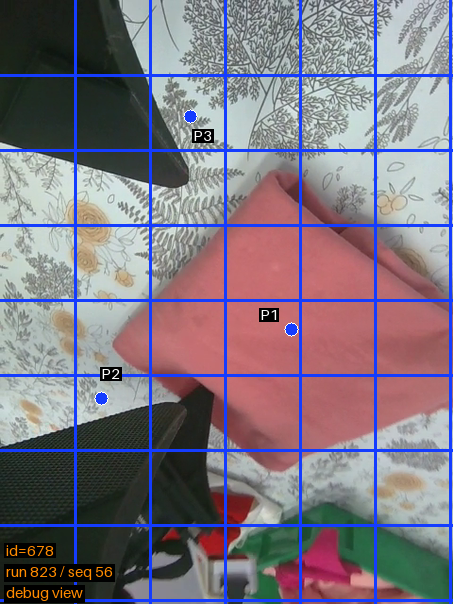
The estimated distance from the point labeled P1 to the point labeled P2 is 32.5 cm.
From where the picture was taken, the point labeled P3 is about 22.5 cm away.
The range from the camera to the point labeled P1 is 26.6 cm.
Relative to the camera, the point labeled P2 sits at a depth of 48.8 cm.
